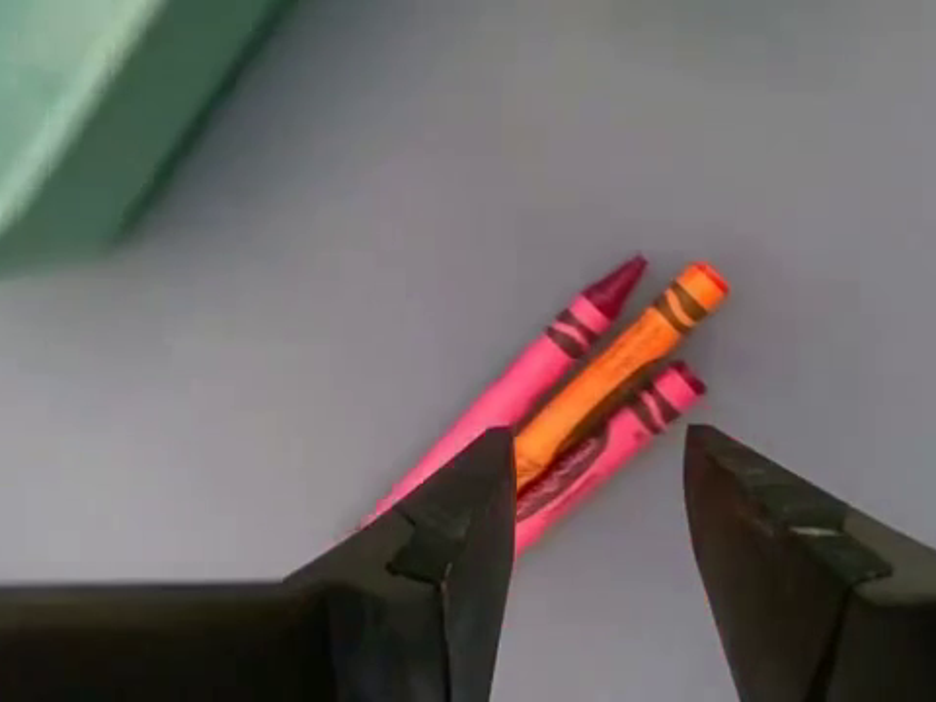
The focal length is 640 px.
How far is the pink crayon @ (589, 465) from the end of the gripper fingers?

Around 0.6 inches, I'd say.

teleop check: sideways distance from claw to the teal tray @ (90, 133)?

3.1 inches left, roughly.

